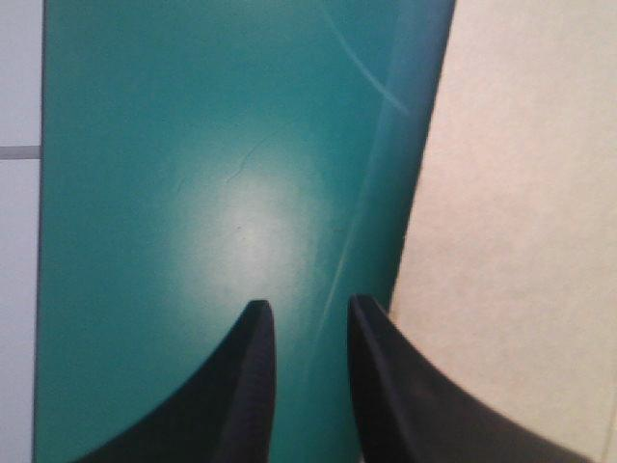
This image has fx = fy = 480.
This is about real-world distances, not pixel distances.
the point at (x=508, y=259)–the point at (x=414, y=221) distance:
1.7 in
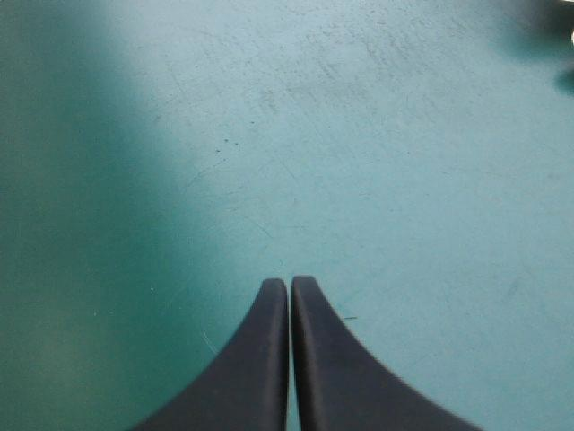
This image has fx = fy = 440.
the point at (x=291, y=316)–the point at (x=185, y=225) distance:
9.6 in
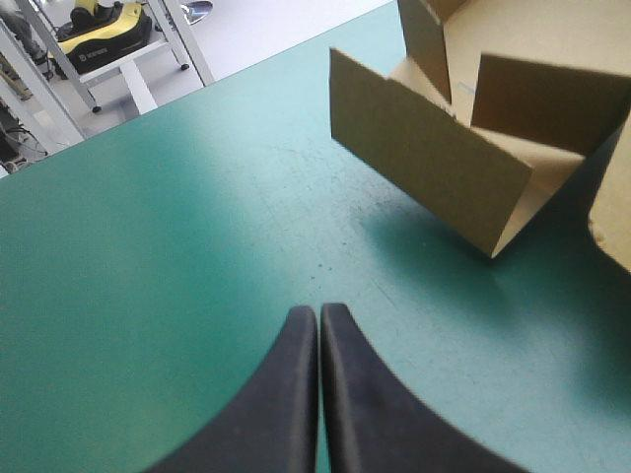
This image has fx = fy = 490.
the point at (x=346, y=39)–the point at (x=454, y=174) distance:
17.4 in
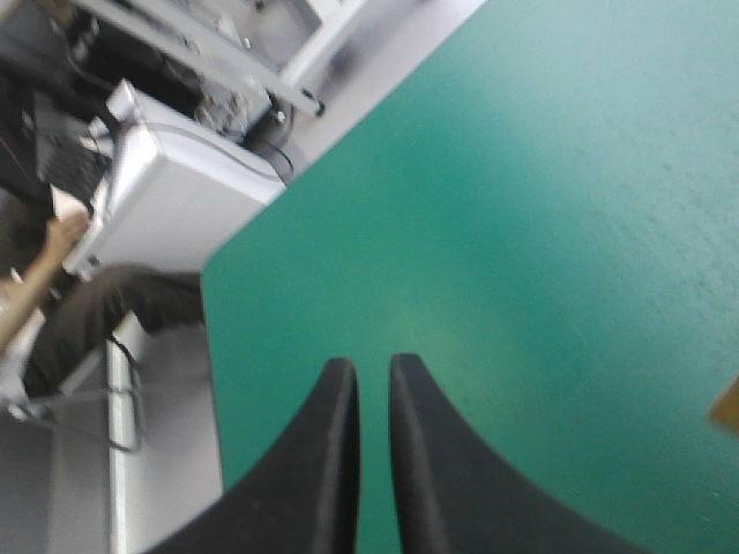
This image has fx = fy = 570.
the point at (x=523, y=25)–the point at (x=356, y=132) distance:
7.6 in
